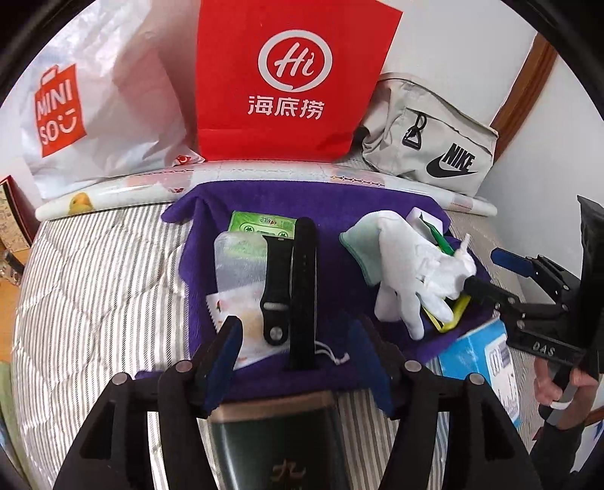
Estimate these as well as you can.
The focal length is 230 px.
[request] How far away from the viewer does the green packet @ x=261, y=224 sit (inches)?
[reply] It's about 8.4in away.
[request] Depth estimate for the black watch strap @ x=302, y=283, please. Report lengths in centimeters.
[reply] The depth is 19.9cm.
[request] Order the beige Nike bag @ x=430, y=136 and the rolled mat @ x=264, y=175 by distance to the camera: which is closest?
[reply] The rolled mat sits closer.
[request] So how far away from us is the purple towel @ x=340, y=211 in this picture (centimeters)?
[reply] The camera is 27.5cm from the purple towel @ x=340, y=211.
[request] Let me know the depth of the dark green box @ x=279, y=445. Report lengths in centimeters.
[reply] Approximately 10.3cm.
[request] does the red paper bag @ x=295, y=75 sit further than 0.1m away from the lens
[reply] Yes.
